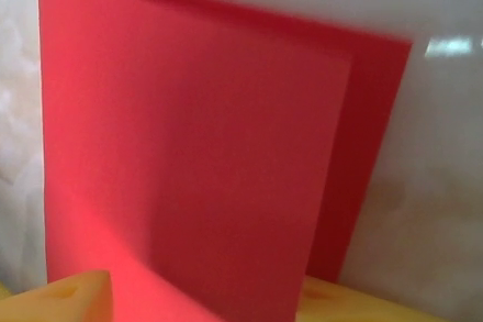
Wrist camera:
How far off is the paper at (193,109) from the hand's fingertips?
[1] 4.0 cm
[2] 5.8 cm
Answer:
[1] 4.0 cm
